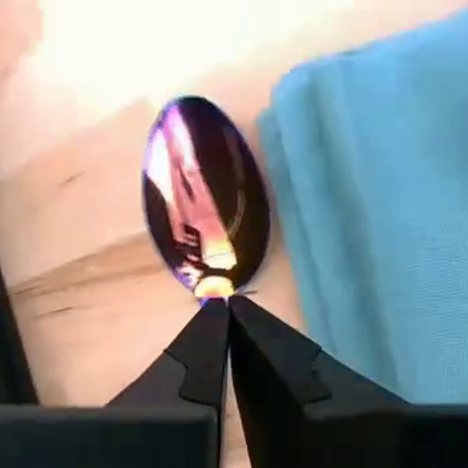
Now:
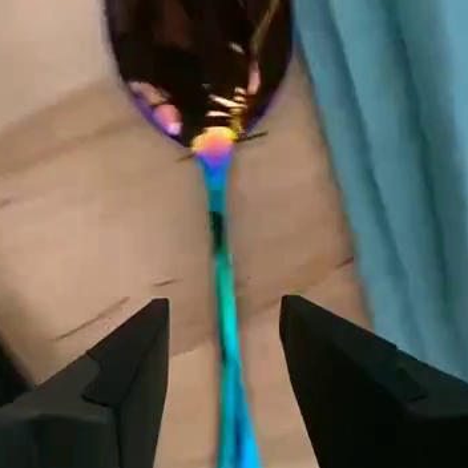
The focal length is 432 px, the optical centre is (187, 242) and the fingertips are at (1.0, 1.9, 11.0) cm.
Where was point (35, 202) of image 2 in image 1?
[88, 312]
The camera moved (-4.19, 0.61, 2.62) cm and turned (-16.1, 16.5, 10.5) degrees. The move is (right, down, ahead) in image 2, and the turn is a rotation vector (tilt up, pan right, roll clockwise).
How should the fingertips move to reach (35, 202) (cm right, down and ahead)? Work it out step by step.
In image 1: (88, 312)
Lens distortion: small
Corrected for the turn = (88, 312) rotated by (16.1, -16.5, -10.5) degrees = (-49, 222)
Disparity in x = -49 - 35 = -84 px
Pixels from centre = -49 - 187 = -236 px
Depth = (focal length · move right - pixels from centre · move ahead) / disparity = (432 · (-4.19) - (-236) · 2.62) / (-84) = (-1810.08 - (-618.32)) / (-84) = -1191.76 / (-84) = 14.2 cm
Right of the camera = (x - centre x) · depth / focal length = (35 - 187) · 14.2 / 432 = -5.0 cm
Down from the camera = (y - centre y) · depth / focal length = (202 - 242) · 14.2 / 432 = -1.3 cm
From the fingertips = (right, down, depth) - fingertips = (-5.0, -1.3, 14.2) - (1.0, 1.9, 11.0) = (-6.0, -3.2, 3.2) cm
Would closing now pinch that exact spot? no
